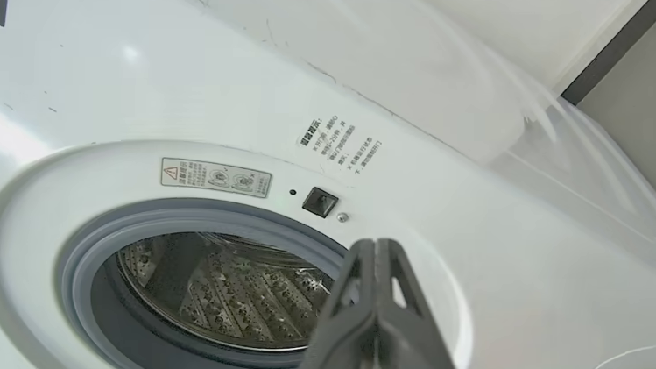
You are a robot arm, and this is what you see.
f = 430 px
<question>Range to point [76, 287]?</question>
<answer>43.6 centimetres</answer>
<question>Estimate how far from the lens point [543, 155] is.</question>
<answer>40.1 centimetres</answer>
<question>Between point [421, 102] and point [317, 109], which is at greater depth?</question>
<answer>Point [421, 102]</answer>
<question>In this picture, how far from the camera is point [139, 176]?</question>
<answer>35.1 centimetres</answer>
